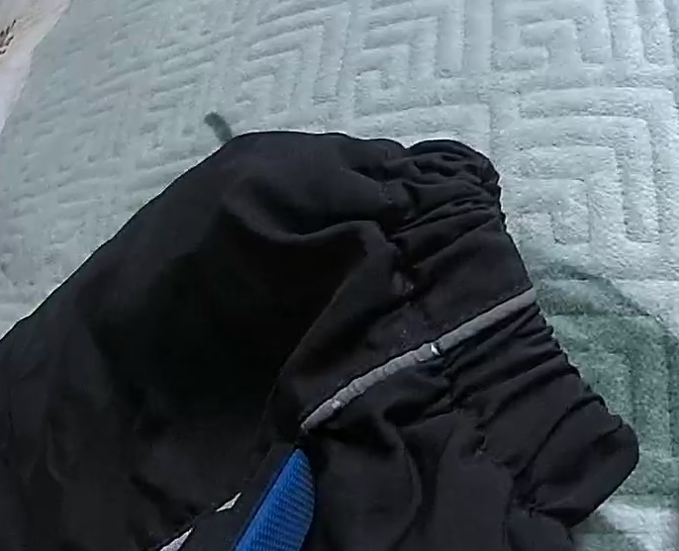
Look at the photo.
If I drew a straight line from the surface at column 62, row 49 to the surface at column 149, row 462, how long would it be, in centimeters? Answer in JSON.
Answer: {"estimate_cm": 22}
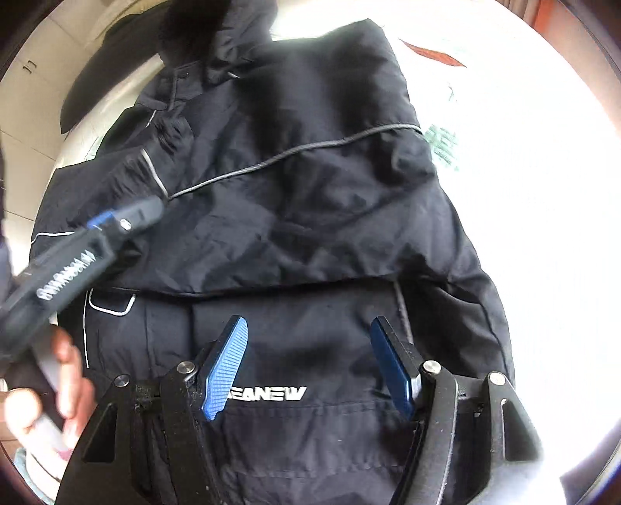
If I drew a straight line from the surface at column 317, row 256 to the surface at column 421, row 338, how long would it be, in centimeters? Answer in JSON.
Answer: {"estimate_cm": 8}
